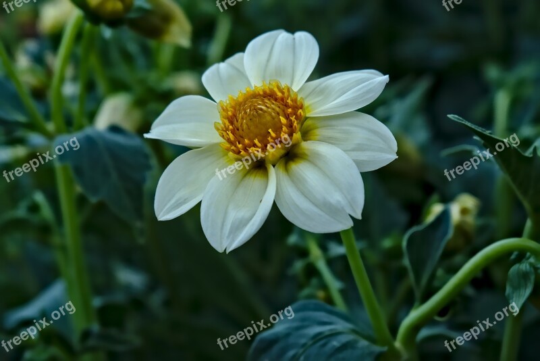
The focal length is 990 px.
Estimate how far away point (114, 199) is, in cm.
34.6
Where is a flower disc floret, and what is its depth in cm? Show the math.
Pixel: (260, 119)
Edge pixels: (221, 136), (302, 101)
Apparent size = √((302 - 221)² + (136 - 101)²) = 88 px
Physical size ≈ 2.7 cm
Distance from the camera = focal length × physical size / apparent size = 990 × 2.7 / 88 = 30.4 cm
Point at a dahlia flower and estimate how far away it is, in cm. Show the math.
Pixel: (273, 143)
Edge pixels: (157, 186), (388, 78)
Apparent size = √((388 - 157)² + (186 - 78)²) = 255 px
Physical size ≈ 7.7 cm
Distance from the camera = focal length × physical size / apparent size = 990 × 7.7 / 255 = 29.9 cm
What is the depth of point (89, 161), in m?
0.347
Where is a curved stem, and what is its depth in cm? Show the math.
Pixel: (366, 292)
Edge pixels: (343, 231), (393, 353)
Apparent size = √((393 - 343)² + (353 - 231)²) = 132 px
Physical size ≈ 4.1 cm
Distance from the camera = focal length × physical size / apparent size = 990 × 4.1 / 132 = 30.7 cm
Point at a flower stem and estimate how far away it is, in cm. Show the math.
Pixel: (75, 248)
Edge pixels: (61, 165), (86, 326)
Apparent size = √((86 - 61)² + (326 - 165)²) = 163 px
Physical size ≈ 6.3 cm
Distance from the camera = focal length × physical size / apparent size = 990 × 6.3 / 163 = 38.3 cm
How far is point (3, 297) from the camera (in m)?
0.481
